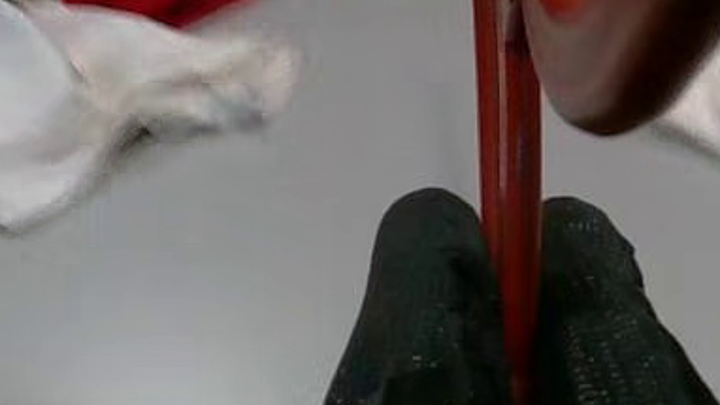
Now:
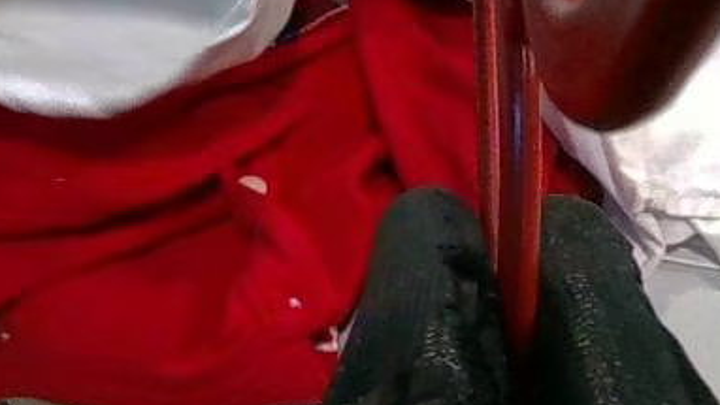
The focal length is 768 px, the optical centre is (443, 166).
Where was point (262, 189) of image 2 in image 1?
out of view
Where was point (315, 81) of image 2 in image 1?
out of view
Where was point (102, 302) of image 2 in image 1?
out of view
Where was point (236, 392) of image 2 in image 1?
out of view
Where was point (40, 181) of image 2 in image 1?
out of view
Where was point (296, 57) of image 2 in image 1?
out of view
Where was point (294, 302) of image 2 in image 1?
out of view
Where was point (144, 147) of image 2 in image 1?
out of view
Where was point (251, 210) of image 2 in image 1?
out of view
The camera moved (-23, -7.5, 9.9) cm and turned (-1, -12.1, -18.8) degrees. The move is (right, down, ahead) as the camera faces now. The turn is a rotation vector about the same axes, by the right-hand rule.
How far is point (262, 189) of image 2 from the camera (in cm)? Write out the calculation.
Match in image 1: out of view, so can't triangulate
Depth ~ 24.9 cm
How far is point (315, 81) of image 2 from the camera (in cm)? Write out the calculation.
Match in image 1: out of view, so can't triangulate
Depth ~ 28.0 cm
